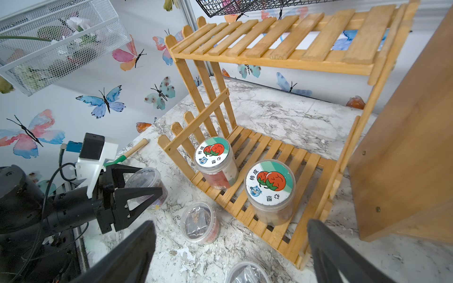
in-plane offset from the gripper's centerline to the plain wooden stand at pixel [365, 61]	10.3 centimetres right; 8.4 centimetres up
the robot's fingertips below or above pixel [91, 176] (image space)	below
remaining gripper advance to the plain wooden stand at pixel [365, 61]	6.9 centimetres
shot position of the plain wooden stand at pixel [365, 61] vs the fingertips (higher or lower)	higher
